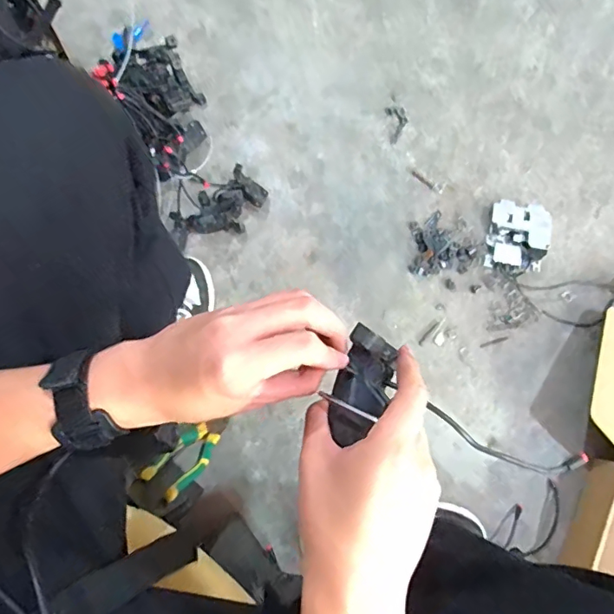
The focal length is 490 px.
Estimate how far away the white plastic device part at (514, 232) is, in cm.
82.5
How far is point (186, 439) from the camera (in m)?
0.665
